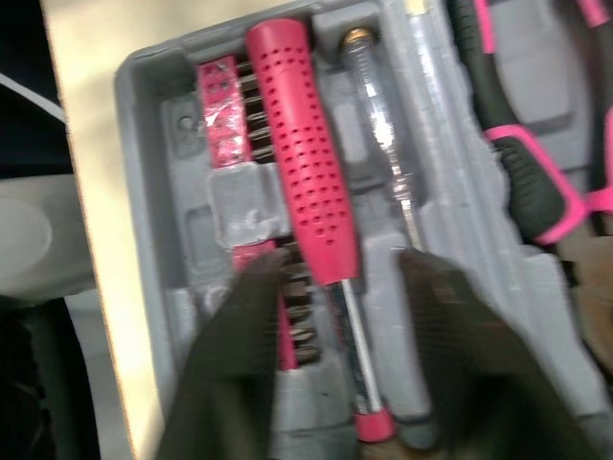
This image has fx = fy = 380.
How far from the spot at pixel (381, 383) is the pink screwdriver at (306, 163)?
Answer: About 0.082 m.
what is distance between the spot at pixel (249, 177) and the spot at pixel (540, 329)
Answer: About 0.114 m.
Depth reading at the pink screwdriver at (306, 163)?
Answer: About 0.137 m.
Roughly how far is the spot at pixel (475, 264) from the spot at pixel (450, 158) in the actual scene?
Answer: About 0.038 m.
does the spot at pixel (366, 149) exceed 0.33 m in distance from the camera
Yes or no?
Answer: No.
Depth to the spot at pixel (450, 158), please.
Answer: About 0.132 m.
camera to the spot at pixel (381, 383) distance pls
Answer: About 0.130 m.
